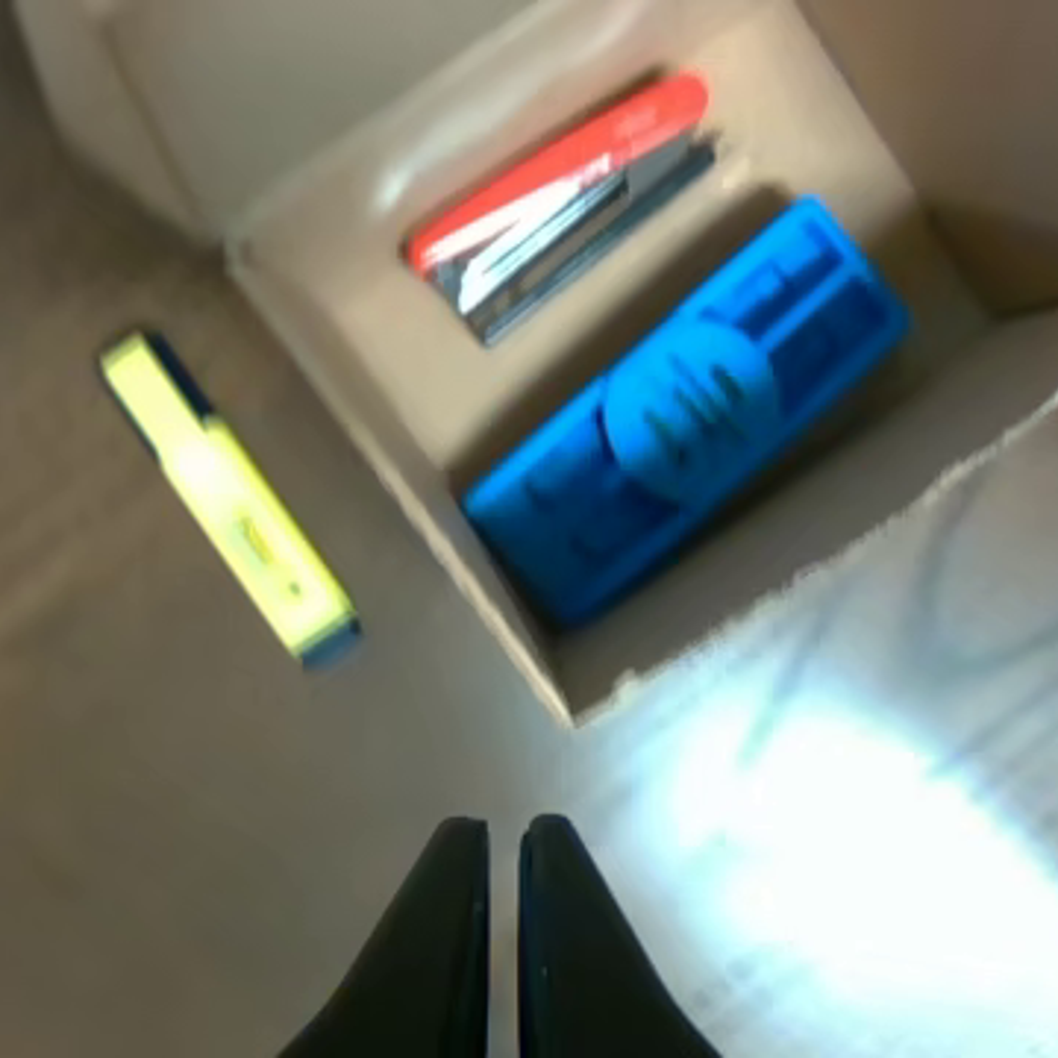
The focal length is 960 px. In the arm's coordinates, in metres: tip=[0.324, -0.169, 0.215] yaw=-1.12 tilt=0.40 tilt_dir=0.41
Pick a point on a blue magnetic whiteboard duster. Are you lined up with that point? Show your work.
Blue magnetic whiteboard duster: pixel (603, 489)
Going straight down, the gripper lands at: (482, 595)
Error right in the picture ≈ 0.036 m
Error up in the picture ≈ 0.036 m
Picture right, in the arm's axes = (cos(yaw), sin(yaw)) = (cos(-1.12), sin(-1.12)) = (0.436, -0.900)
Picture up, in the arm's axes = (-sin(yaw), cos(yaw)) = (0.900, 0.436)
Move = error right · picture right + error up · picture up = 0.036 · (0.436, -0.900) + 0.036 · (0.900, 0.436) = (0.048, -0.017) m
New position = tip + move = (0.324, -0.169) + (0.048, -0.017) = (0.372, -0.186) m
Length of the move = √(0.048² + (-0.017)²) = 0.051 m
Lined up (within 0.02 m)? 0.051 ≥ 0.02, so no
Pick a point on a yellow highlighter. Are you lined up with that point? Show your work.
Yellow highlighter: pixel (227, 495)
Going straight down, the gripper lands at: (482, 595)
Error right in the picture ≈ -0.083 m
Error up in the picture ≈ 0.032 m
Picture right, in the arm's axes = (cos(yaw), sin(yaw)) = (cos(-1.12), sin(-1.12)) = (0.436, -0.900)
Picture up, in the arm's axes = (-sin(yaw), cos(yaw)) = (0.900, 0.436)
Move = error right · picture right + error up · picture up = -0.083 · (0.436, -0.900) + 0.032 · (0.900, 0.436) = (-0.007, 0.089) m
New position = tip + move = (0.324, -0.169) + (-0.007, 0.089) = (0.317, -0.080) m
Length of the move = √((-0.007)² + 0.089²) = 0.089 m
Lined up (within 0.02 m)? 0.089 ≥ 0.02, so no
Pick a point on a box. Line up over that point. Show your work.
Box: pixel (298, 119)
Going straight down, the gripper lands at: (482, 595)
Error right in the picture ≈ -0.061 m
Error up in the picture ≈ 0.153 m
Picture right, in the arm's axes = (cos(yaw), sin(yaw)) = (cos(-1.12), sin(-1.12)) = (0.436, -0.900)
Picture up, in the arm's axes = (-sin(yaw), cos(yaw)) = (0.900, 0.436)
Move = error right · picture right + error up · picture up = -0.061 · (0.436, -0.900) + 0.153 · (0.900, 0.436) = (0.111, 0.122) m
New position = tip + move = (0.324, -0.169) + (0.111, 0.122) = (0.435, -0.047) m
Length of the move = √(0.111² + 0.122²) = 0.165 m
Lined up before the move (within 0.02 m)? 0.165 ≥ 0.02, so no
